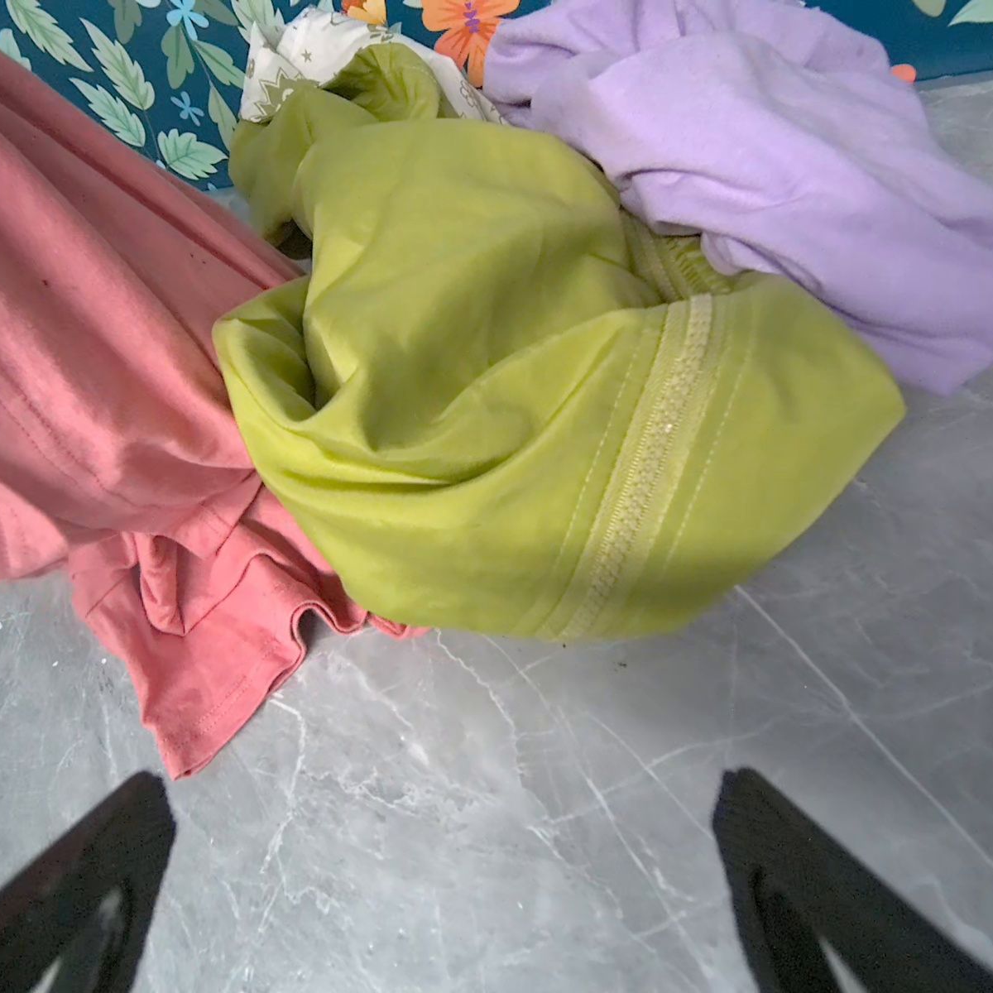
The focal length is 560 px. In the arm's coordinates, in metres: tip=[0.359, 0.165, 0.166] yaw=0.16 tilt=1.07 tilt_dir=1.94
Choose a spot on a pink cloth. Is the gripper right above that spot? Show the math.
Pink cloth: at (19, 274)
Going straight down, the gripper lands at: (570, 833)
Offset right in the picture ≈ -0.124 m
Offset up in the picture ≈ 0.136 m
Picture right, in the arm's axes = (cos(yaw), sin(yaw)) = (cos(0.16), sin(0.16)) = (0.987, 0.159)
Picture up, in the arm's axes = (-sin(yaw), cos(yaw)) = (-0.159, 0.987)
Move = offset right × picture right + offset up × picture up = -0.124 × (0.987, 0.159) + 0.136 × (-0.159, 0.987) = (-0.144, 0.115) m
Goal = tip + move = (0.359, 0.165) + (-0.144, 0.115) = (0.215, 0.280) m
Distance to move = √((-0.144)² + 0.115²) = 0.184 m
Lined up (within 0.02 m)? 0.184 ≥ 0.02, so no
